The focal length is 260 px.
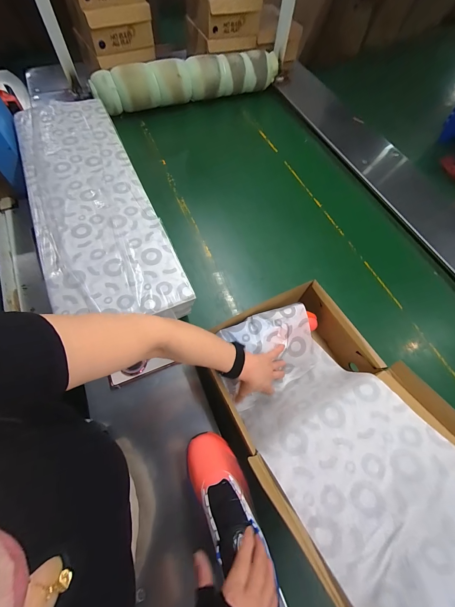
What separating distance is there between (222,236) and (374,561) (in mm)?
857

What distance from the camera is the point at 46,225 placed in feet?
2.183

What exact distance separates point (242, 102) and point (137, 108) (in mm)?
460

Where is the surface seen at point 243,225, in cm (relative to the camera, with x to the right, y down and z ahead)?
(5.8, -28.4, 95.0)

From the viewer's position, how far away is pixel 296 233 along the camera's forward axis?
89.9 centimetres

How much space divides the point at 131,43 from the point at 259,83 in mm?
541

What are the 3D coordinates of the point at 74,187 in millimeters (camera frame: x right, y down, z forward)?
(-423, -321, 726)

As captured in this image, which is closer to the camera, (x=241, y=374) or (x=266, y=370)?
(x=241, y=374)

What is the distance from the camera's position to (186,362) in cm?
41.3

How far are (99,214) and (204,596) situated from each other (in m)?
0.759

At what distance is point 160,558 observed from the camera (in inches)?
21.11

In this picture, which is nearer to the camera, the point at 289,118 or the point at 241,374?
the point at 241,374

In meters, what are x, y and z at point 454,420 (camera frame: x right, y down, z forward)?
(0.393, 0.201, 0.453)

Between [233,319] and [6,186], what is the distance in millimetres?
900

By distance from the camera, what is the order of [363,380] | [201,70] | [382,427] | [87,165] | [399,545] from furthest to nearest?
[201,70], [87,165], [363,380], [382,427], [399,545]

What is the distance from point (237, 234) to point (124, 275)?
0.464m

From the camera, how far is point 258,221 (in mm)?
947

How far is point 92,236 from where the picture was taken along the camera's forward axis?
0.655 metres

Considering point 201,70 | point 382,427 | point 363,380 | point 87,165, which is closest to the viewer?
point 382,427

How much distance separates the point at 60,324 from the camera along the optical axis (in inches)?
10.40

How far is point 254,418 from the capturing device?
21.92 inches

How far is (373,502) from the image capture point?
1.314 ft

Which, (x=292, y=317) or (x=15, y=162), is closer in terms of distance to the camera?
(x=292, y=317)
